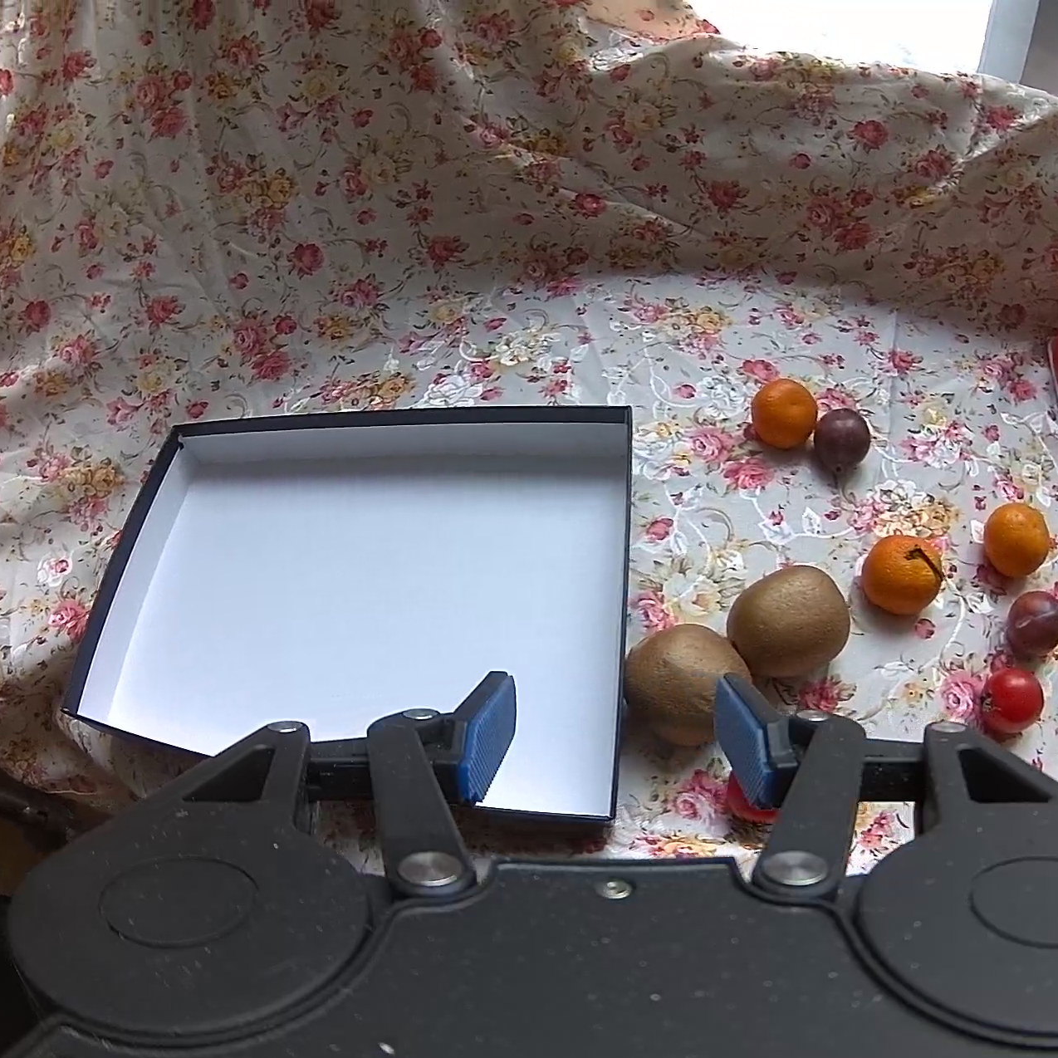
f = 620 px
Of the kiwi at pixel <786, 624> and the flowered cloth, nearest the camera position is the kiwi.
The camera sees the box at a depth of 32.3 cm.
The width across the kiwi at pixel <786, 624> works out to 5.4 cm.
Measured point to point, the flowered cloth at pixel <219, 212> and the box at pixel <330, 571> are 29.1 cm apart.
